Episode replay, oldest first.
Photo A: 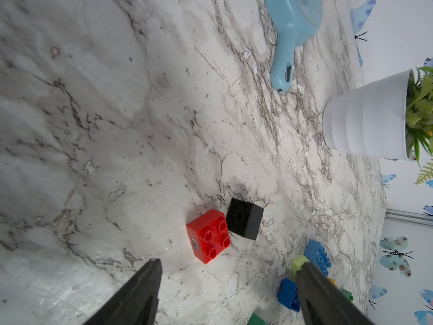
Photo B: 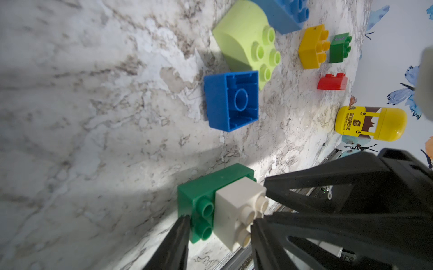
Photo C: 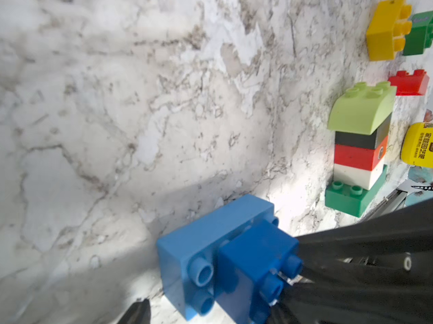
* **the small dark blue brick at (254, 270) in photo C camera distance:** 84 mm
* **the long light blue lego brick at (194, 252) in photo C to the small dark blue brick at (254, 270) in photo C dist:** 24 mm
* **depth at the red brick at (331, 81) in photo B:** 252 mm
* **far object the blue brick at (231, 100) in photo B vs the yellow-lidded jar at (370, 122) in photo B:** the yellow-lidded jar
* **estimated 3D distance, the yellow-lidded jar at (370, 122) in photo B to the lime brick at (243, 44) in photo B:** 434 mm
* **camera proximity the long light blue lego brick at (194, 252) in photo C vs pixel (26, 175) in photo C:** pixel (26, 175) in photo C
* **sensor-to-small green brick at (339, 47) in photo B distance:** 260 mm
